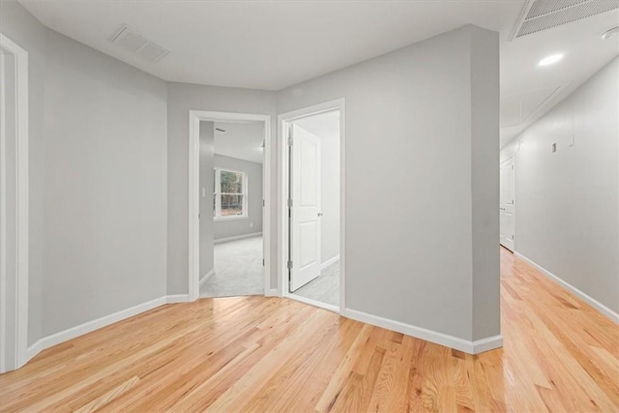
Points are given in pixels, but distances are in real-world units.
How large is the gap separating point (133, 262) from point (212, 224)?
4.36ft

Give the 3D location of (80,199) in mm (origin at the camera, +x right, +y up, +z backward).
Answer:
(-1883, 56, -2107)

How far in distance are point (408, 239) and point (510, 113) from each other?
3140 millimetres

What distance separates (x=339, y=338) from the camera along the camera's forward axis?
204cm

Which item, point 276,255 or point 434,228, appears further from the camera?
point 276,255

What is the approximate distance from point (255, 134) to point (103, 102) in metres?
3.23

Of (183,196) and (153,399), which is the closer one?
(153,399)

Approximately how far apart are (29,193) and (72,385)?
4.19 ft

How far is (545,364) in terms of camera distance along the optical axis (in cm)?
168

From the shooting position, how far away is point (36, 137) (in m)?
1.81

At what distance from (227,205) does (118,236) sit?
5426mm

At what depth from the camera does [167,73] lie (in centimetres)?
254

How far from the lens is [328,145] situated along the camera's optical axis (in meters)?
4.39

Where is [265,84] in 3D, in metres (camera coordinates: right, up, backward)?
(-0.48, 1.32, -2.77)

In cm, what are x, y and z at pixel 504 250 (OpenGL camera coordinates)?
(428, -98, -562)

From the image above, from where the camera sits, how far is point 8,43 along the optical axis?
1.58m

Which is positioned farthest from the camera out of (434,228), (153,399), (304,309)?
(304,309)

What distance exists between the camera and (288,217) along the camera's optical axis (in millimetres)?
2977

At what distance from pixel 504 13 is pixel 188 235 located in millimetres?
3257

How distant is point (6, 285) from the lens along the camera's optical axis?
5.32ft

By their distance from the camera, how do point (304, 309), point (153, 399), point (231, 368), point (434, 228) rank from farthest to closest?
point (304, 309)
point (434, 228)
point (231, 368)
point (153, 399)

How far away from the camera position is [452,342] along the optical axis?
6.17 ft

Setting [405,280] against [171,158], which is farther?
[171,158]
